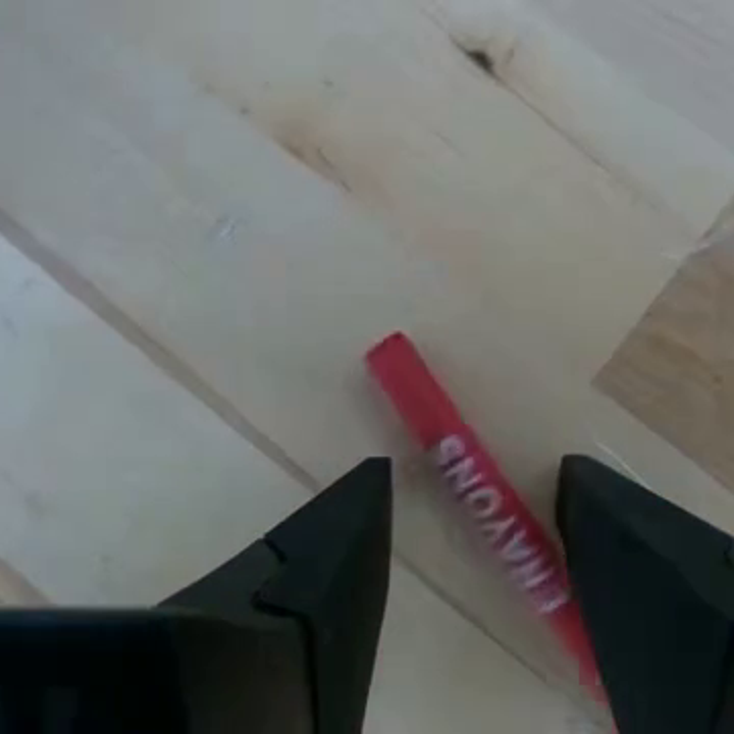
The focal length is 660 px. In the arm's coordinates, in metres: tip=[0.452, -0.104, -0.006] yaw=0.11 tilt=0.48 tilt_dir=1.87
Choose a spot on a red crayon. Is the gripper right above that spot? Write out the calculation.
Red crayon: at (447, 437)
Going straight down, the gripper lands at: (481, 489)
Offset right in the picture ≈ -0.005 m
Offset up in the picture ≈ 0.009 m
Picture right, in the arm's axes = (cos(yaw), sin(yaw)) = (cos(0.11), sin(0.11)) = (0.994, 0.110)
Picture up, in the arm's axes = (-sin(yaw), cos(yaw)) = (-0.110, 0.994)
Move = offset right * picture right + offset up * picture up = -0.005 * (0.994, 0.110) + 0.009 * (-0.110, 0.994) = (-0.006, 0.008) m
Goal = tip + move = (0.452, -0.104) + (-0.006, 0.008) = (0.446, -0.096) m
Length of the move = sqrt((-0.006)^2 + 0.008^2) = 0.010 m
Lined up (within 0.02 m)? 0.010 < 0.02, so yes
